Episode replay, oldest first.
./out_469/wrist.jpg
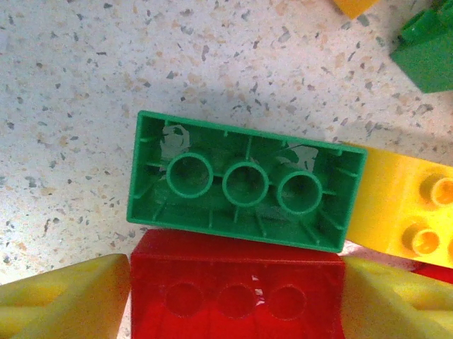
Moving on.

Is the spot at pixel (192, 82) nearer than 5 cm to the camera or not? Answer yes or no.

No.

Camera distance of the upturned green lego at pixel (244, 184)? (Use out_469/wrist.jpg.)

8.9 cm.

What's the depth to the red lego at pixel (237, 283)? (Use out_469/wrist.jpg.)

8.5 cm.

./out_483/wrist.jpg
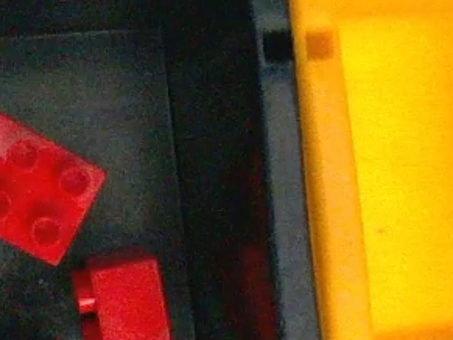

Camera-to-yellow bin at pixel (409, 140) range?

23.2 cm.

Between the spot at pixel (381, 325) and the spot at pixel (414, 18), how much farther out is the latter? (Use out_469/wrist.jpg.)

2.1 cm.

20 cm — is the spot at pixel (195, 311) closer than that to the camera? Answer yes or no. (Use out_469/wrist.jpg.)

Yes.

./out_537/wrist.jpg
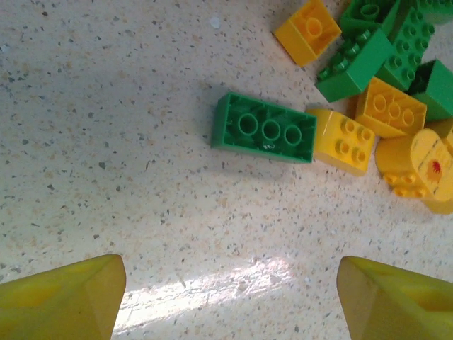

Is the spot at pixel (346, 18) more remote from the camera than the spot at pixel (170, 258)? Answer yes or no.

Yes.

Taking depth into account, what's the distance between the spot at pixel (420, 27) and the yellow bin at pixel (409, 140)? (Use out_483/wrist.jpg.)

4.3 cm.

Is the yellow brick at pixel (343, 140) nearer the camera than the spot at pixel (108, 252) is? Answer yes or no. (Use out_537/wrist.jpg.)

No.

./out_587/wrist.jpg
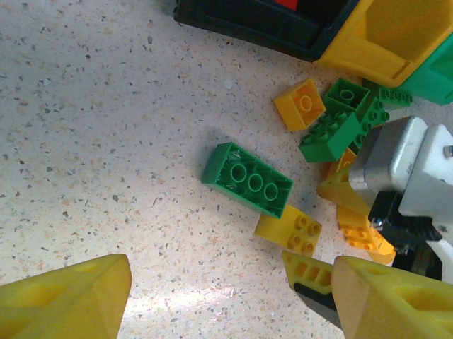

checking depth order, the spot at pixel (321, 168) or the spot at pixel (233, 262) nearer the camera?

The spot at pixel (233, 262).

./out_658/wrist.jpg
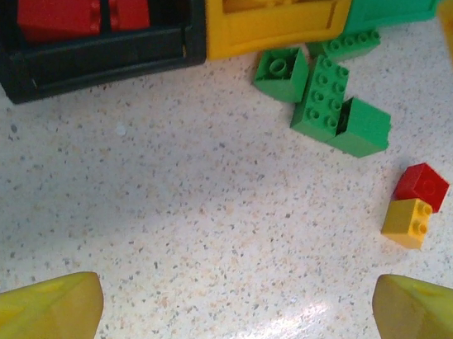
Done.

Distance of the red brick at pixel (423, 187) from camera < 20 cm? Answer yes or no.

No.

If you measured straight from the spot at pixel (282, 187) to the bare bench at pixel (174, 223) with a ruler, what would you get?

8.8 cm.

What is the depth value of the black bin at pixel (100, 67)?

19.2 cm.

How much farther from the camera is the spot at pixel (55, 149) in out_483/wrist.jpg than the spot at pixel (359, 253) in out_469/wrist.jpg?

6.6 cm.

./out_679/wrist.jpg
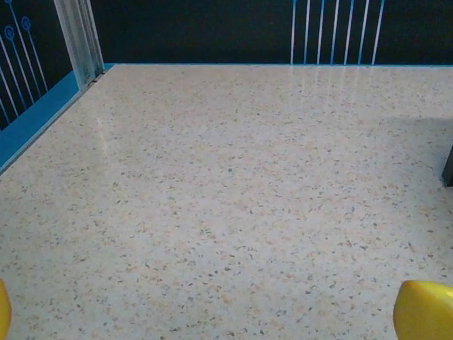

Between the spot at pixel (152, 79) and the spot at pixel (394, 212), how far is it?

35.8 cm.

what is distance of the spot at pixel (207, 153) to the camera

37.7 cm.

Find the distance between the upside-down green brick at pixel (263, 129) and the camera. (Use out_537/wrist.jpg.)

17.6 cm.

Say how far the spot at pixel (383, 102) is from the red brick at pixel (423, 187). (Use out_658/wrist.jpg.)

8.7 cm.

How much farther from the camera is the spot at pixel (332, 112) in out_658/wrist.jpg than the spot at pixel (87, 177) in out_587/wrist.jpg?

9.5 cm.

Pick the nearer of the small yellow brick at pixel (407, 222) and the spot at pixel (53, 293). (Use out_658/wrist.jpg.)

The spot at pixel (53, 293).

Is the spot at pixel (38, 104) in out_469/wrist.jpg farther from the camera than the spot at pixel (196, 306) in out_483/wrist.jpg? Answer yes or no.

No.

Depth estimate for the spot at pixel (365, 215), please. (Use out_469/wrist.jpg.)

8.8 cm.

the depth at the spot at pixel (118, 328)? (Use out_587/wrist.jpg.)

8.6 cm.

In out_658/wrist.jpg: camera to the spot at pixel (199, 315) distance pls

21.5 cm.

